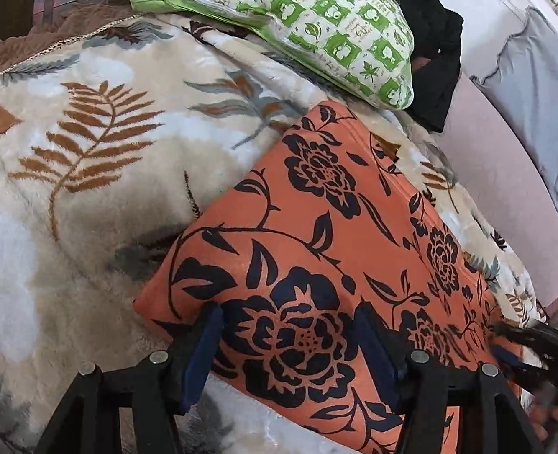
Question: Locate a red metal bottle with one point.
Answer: no red metal bottle in view

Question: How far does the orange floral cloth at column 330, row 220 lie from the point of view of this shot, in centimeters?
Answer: 15.9

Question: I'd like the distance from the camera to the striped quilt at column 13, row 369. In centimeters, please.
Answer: not found

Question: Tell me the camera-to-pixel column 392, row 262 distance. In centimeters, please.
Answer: 17.4

